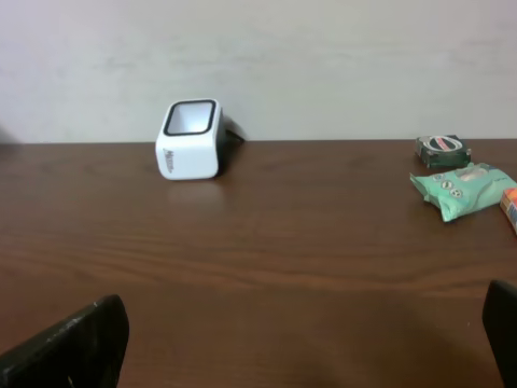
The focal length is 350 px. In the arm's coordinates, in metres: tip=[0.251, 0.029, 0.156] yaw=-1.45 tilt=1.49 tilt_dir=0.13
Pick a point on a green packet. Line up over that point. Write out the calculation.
Green packet: at (462, 190)
Going straight down, the gripper lands: below the picture
Gap right in the picture ≈ 0.178 m
Gap up in the picture ≈ 0.281 m
Picture right, in the arm's axes = (cos(yaw), sin(yaw)) = (cos(-1.45), sin(-1.45)) = (0.121, -0.993)
Picture up, in the arm's axes = (-sin(yaw), cos(yaw)) = (0.993, 0.121)
Move = gap right * picture right + gap up * picture up = 0.178 * (0.121, -0.993) + 0.281 * (0.993, 0.121) = (0.301, -0.143) m
Goal = tip + move = (0.251, 0.029) + (0.301, -0.143) = (0.552, -0.114) m
Length of the move = sqrt(0.301^2 + (-0.143)^2) = 0.333 m
Already lined up (within 0.02 m)? 0.333 >= 0.02, so no
